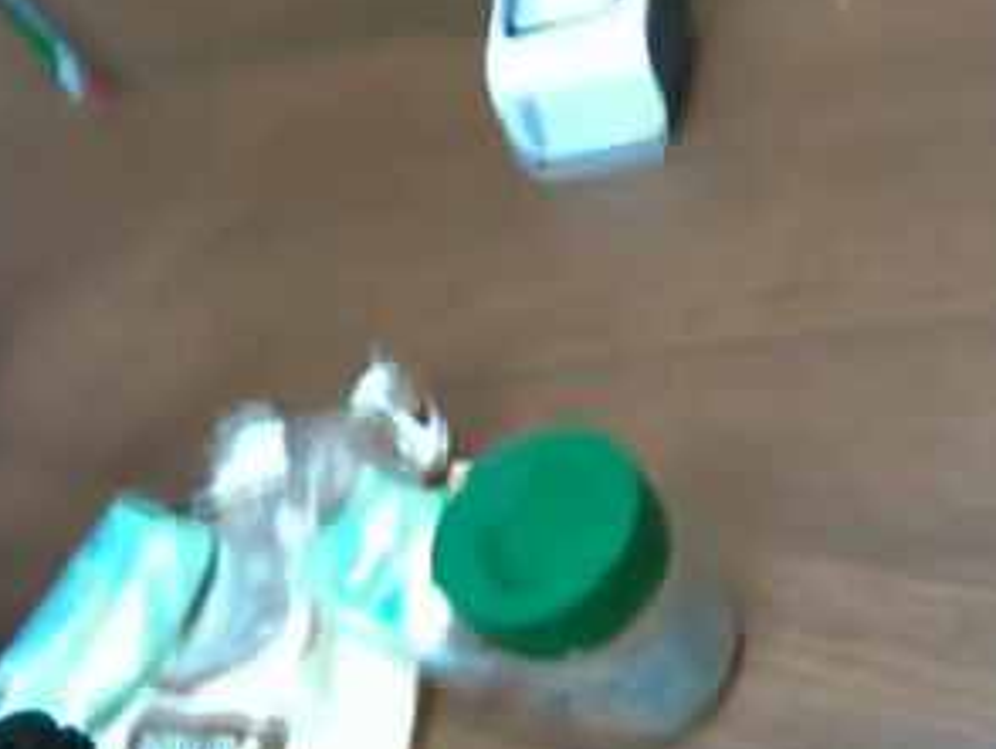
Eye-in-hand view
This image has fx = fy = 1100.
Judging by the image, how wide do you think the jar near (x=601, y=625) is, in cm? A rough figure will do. Around 6cm.
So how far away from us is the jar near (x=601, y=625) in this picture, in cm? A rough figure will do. Around 29cm.
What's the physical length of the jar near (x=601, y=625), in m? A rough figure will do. Around 0.10m.
